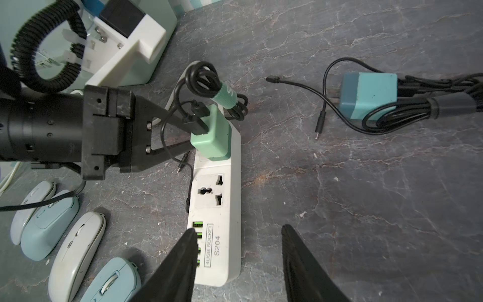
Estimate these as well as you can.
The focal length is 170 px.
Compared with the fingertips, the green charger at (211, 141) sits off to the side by 25 millimeters left.
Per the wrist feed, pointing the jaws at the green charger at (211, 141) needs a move up.
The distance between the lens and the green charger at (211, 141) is 157 millimeters.
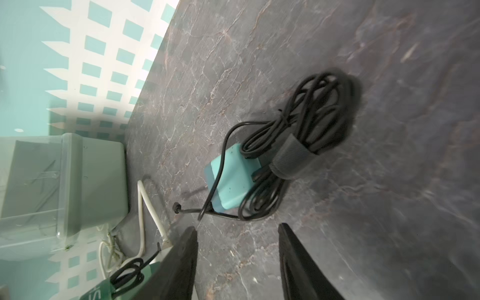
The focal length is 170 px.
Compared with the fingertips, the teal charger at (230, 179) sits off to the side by 5 millimeters left.
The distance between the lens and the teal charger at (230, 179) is 133 millimeters.
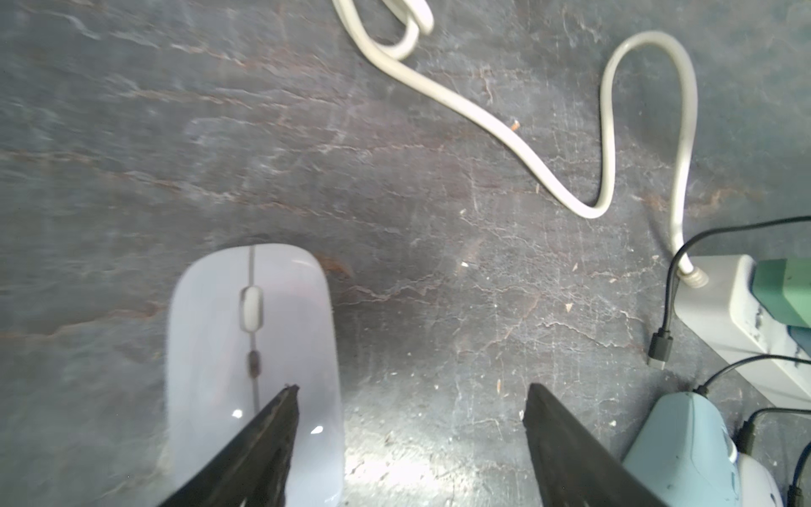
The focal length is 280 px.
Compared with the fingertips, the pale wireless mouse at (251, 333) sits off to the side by 61 millimeters left.
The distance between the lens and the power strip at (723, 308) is 182 millimeters.
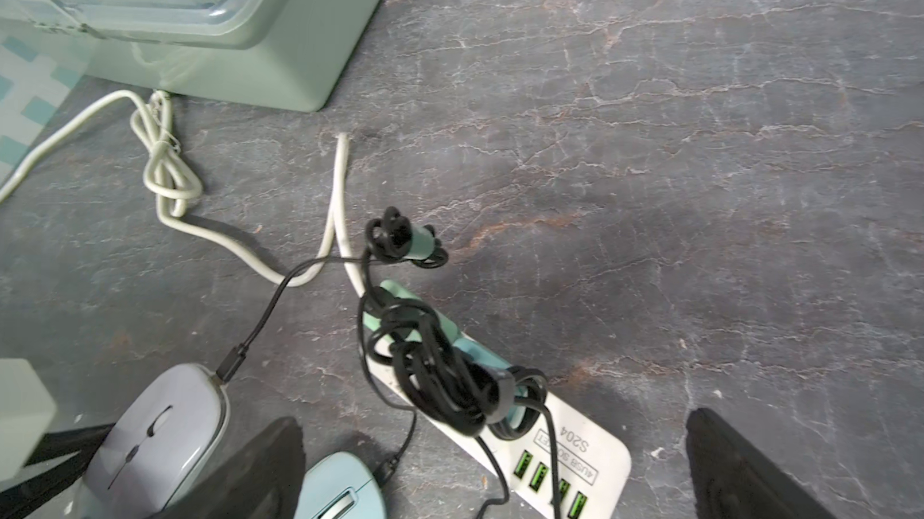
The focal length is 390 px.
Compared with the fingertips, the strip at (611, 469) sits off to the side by 61 millimeters right.
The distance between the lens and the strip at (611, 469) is 196 millimeters.
